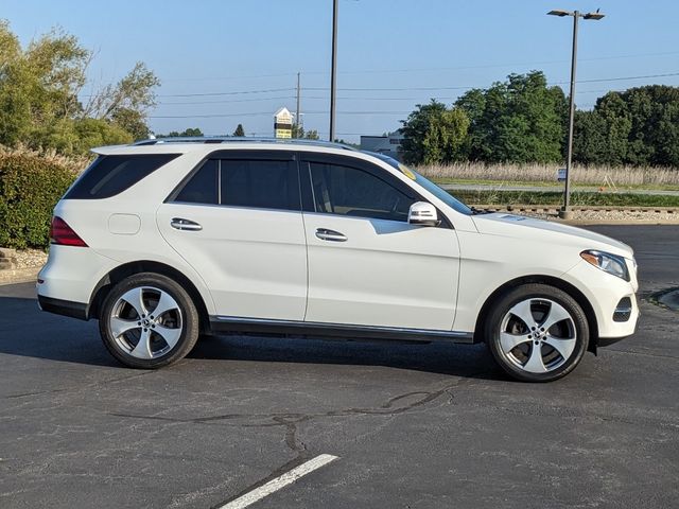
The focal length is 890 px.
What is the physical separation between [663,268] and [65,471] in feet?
44.0

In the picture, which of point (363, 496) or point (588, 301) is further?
point (588, 301)

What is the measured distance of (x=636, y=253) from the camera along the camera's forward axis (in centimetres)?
1892

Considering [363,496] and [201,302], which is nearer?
[363,496]

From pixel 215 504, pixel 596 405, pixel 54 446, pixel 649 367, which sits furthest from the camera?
pixel 649 367

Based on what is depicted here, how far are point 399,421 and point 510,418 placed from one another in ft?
2.48

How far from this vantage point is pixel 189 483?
459 cm

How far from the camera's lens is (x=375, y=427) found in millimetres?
5602

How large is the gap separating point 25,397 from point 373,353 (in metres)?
3.00

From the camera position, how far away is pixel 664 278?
14.5 m

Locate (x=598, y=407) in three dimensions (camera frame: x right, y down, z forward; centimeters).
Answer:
(181, 107, 621)

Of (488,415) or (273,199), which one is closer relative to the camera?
(488,415)

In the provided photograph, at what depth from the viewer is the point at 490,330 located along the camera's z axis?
675 cm

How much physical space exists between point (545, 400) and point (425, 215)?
1.60 meters

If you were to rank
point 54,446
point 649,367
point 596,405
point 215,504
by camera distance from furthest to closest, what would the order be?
point 649,367 > point 596,405 > point 54,446 > point 215,504

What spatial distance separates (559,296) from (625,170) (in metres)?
58.4

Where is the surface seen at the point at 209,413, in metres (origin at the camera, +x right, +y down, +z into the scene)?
(-0.86, 1.05, 5.91)

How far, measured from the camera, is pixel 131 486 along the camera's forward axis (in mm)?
4539

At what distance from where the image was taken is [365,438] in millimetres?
5371

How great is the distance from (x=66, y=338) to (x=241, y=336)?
5.38 feet

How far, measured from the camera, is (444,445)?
208 inches

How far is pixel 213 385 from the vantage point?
21.9 feet

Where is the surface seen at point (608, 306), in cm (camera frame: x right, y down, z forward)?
(203, 40, 670)
